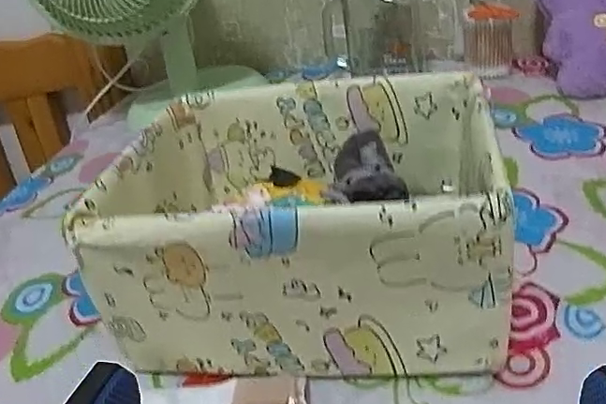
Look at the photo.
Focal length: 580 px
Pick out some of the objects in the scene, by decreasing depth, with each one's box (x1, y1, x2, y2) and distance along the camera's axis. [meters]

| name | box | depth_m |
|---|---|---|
| cotton swab container | [463, 2, 520, 77] | 0.577 |
| gray plush toy | [327, 129, 410, 202] | 0.314 |
| green box | [65, 72, 514, 377] | 0.236 |

